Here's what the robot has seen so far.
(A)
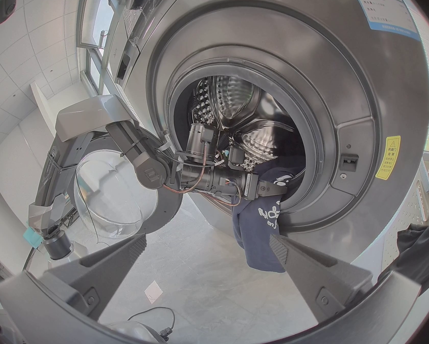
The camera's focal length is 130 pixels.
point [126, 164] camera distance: 326 millimetres.
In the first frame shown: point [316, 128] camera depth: 125 millimetres.
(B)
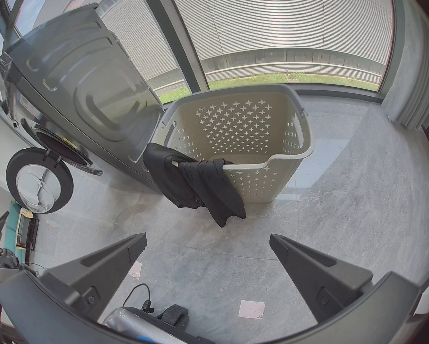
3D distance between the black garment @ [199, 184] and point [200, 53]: 852 millimetres.
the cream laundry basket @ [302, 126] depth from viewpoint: 264 millimetres.
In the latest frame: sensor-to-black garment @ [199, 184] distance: 309 millimetres.
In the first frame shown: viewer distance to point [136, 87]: 265 millimetres.
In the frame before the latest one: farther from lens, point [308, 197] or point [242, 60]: Point [308, 197].
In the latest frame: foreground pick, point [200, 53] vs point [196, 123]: Point [196, 123].
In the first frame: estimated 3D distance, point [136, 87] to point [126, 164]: 208 millimetres.
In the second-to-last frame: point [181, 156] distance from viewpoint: 228 millimetres.
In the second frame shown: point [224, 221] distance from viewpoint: 493 millimetres.
